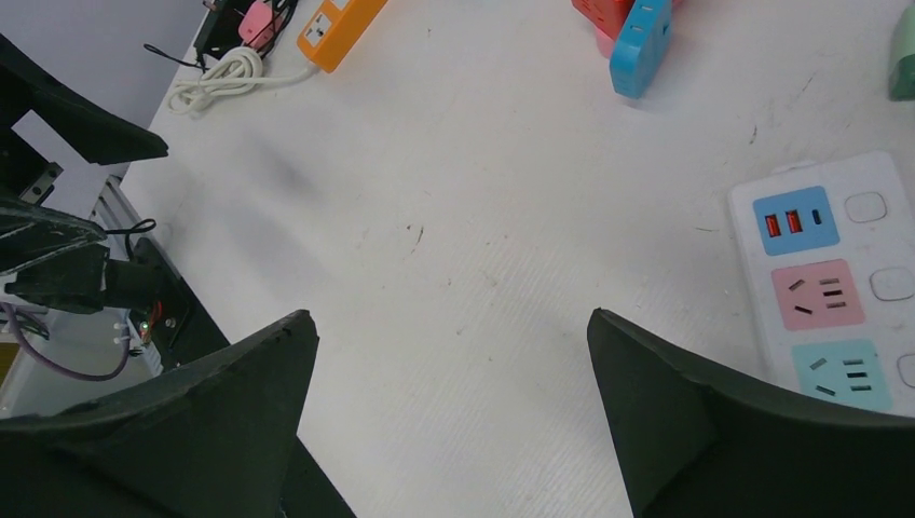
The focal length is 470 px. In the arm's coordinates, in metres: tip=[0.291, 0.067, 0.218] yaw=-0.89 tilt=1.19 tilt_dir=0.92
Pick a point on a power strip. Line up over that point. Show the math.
Power strip: at (824, 223)
Going straight down, the gripper lands at: (608, 350)
Error right in the picture ≈ 0.126 m
Error up in the picture ≈ 0.060 m
Picture right, in the arm's axes = (cos(yaw), sin(yaw)) = (cos(-0.89), sin(-0.89)) = (0.629, -0.777)
Picture up, in the arm's axes = (-sin(yaw), cos(yaw)) = (0.777, 0.629)
Move = error right × picture right + error up × picture up = 0.126 × (0.629, -0.777) + 0.060 × (0.777, 0.629) = (0.126, -0.060) m
Goal = tip + move = (0.291, 0.067) + (0.126, -0.060) = (0.417, 0.007) m
Length of the move = √(0.126² + (-0.060)²) = 0.140 m
Already lined up (within 0.02 m)? 0.140 ≥ 0.02, so no
